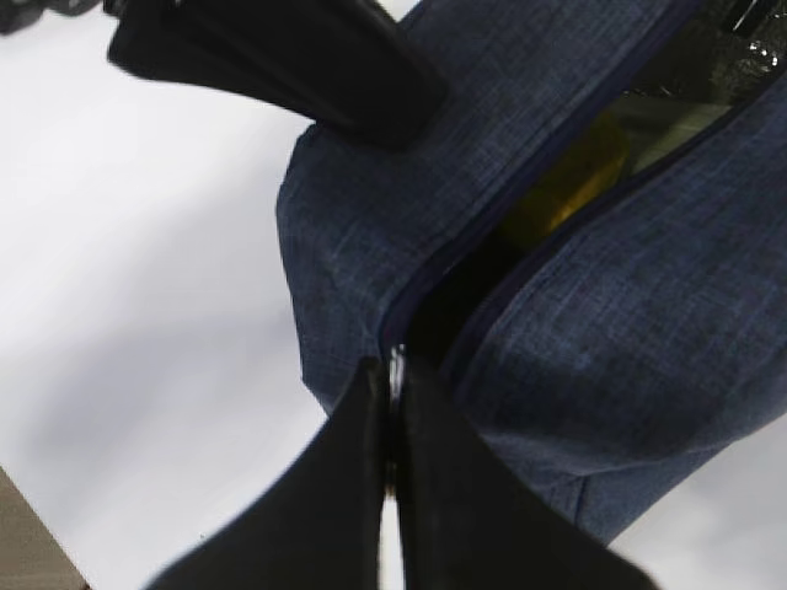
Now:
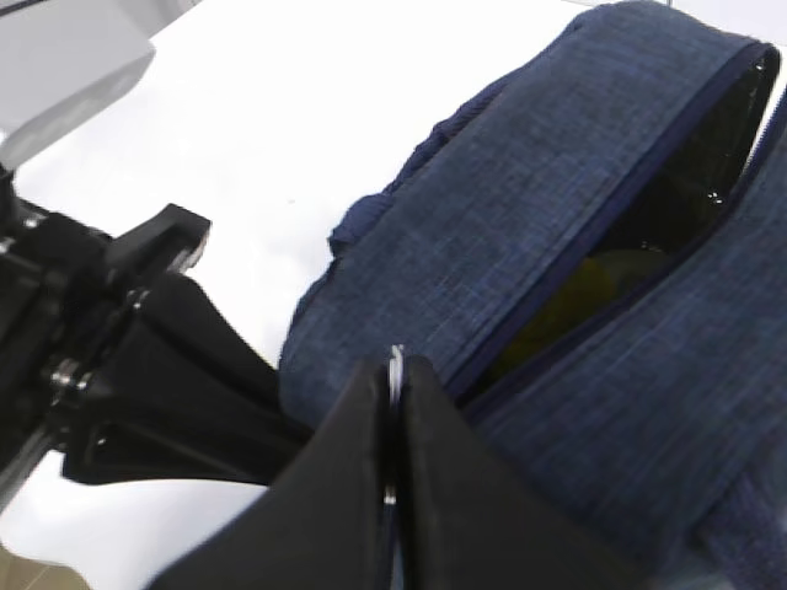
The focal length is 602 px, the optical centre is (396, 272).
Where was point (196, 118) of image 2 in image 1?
out of view
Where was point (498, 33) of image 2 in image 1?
out of view
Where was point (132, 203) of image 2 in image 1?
[64, 44]
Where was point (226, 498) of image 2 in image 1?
[158, 367]
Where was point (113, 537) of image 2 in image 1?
[28, 400]
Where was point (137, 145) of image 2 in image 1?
out of view
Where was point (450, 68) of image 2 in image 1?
out of view
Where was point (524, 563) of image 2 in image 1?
on the gripper
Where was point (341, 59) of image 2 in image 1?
out of view
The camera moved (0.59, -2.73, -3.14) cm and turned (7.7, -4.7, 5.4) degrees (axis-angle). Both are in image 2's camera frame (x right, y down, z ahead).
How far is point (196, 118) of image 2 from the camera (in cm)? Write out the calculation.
Same point in image 1: out of view, so can't triangulate
Depth ≈ 63.4 cm
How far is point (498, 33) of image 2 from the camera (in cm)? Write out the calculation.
Same point in image 1: out of view, so can't triangulate
Depth ≈ 60.2 cm
